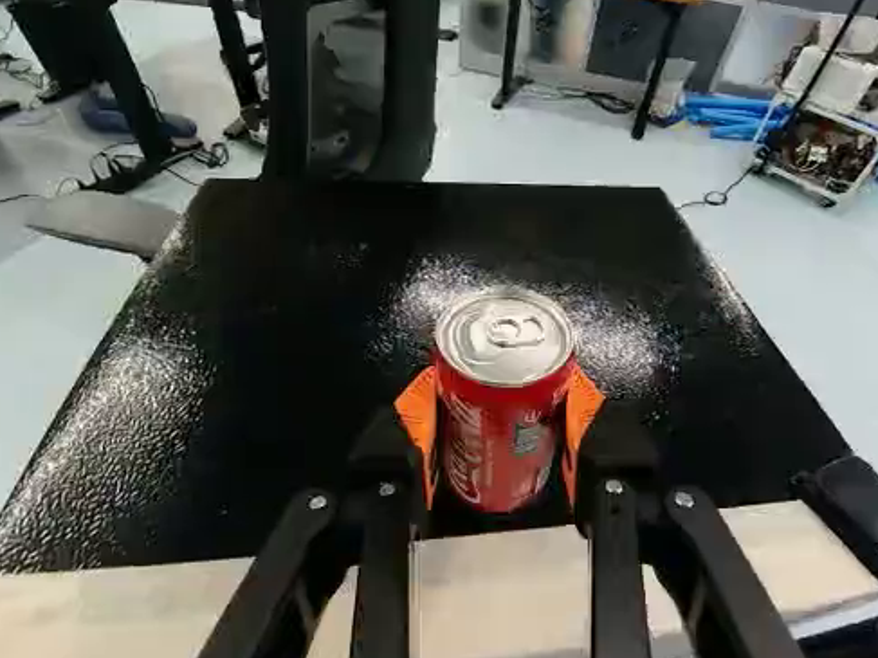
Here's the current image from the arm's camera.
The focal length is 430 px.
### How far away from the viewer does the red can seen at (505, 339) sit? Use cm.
16.8

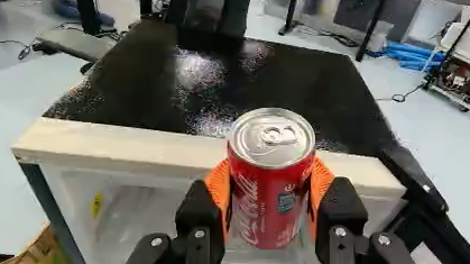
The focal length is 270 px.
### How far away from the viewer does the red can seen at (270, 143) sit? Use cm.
16.8

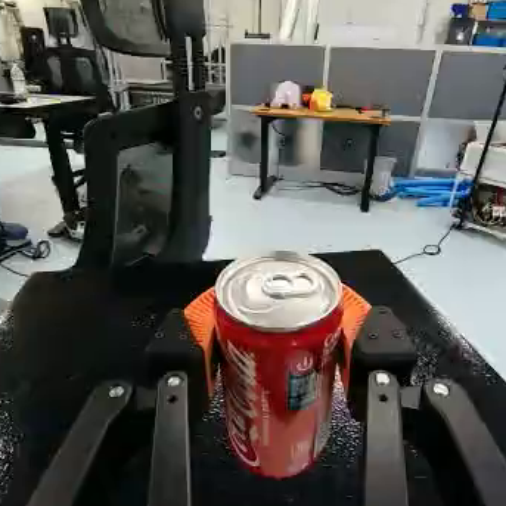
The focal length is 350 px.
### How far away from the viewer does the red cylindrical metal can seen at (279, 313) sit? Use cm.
14.4

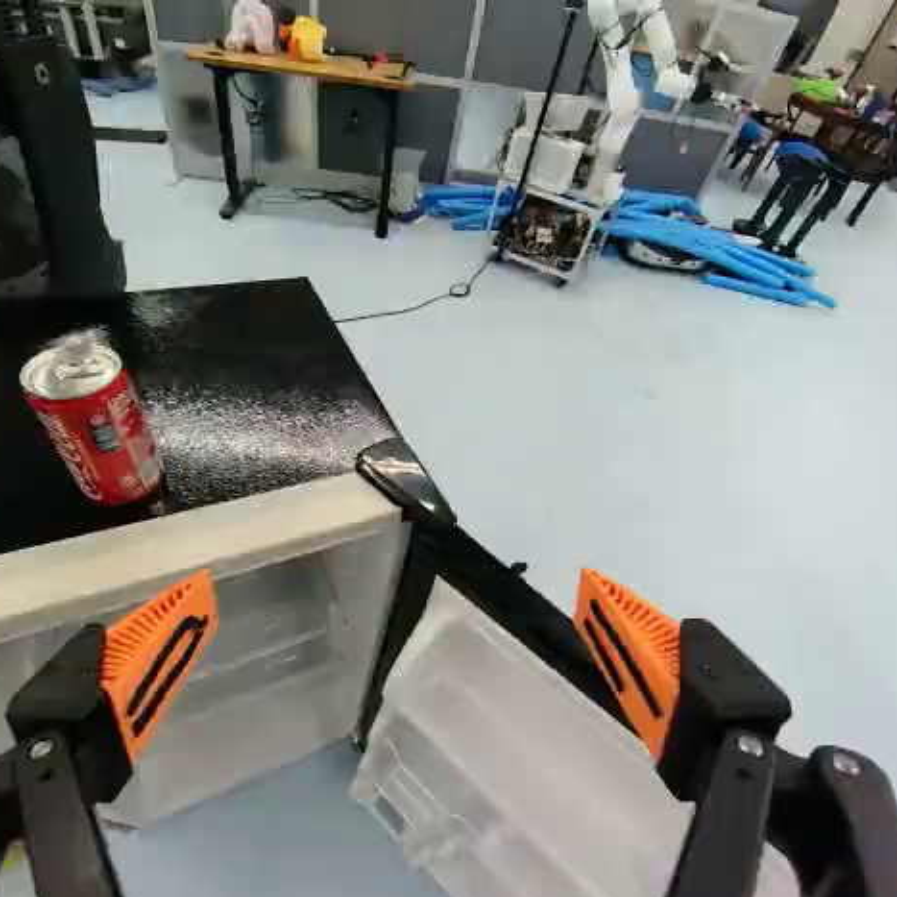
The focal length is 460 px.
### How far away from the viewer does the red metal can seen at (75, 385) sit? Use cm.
27.4

